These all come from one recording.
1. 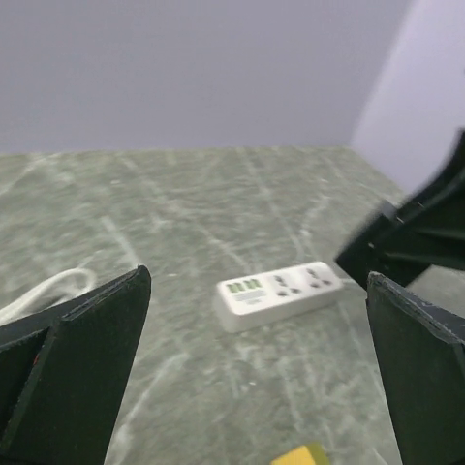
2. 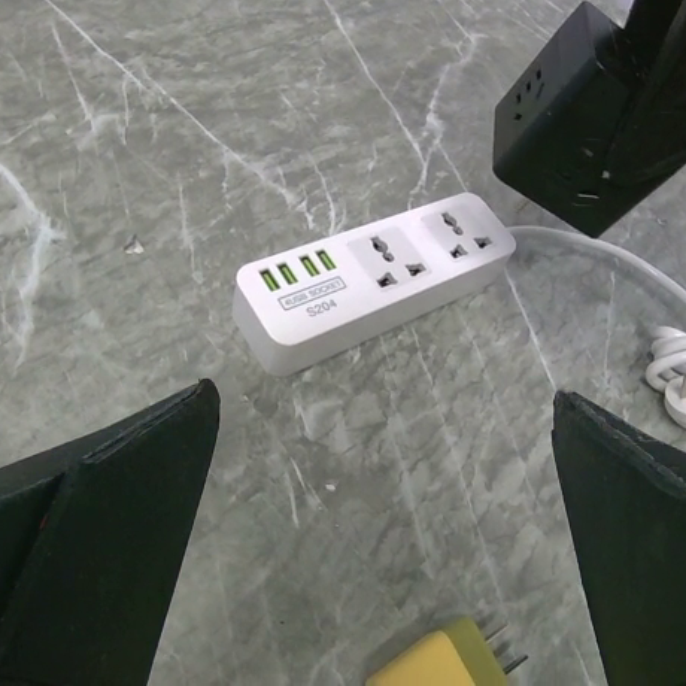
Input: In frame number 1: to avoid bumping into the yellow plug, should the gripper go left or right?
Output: left
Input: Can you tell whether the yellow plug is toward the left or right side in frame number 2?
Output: right
